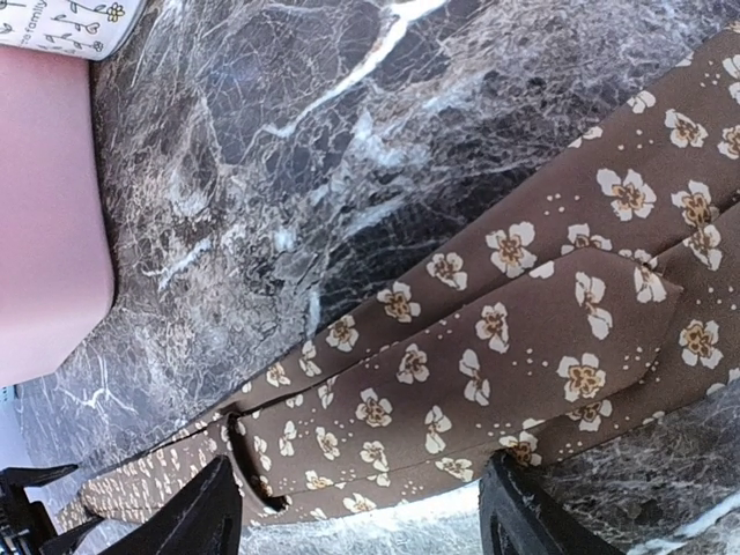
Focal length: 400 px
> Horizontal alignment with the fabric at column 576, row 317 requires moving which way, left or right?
Right
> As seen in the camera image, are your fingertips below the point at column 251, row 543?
No
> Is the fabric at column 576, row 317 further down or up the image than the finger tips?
Up
